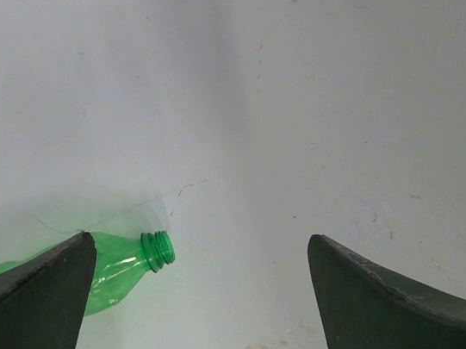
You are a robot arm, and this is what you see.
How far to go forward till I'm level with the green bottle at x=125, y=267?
5.3 cm
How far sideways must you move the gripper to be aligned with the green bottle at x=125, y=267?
Left 5.5 cm
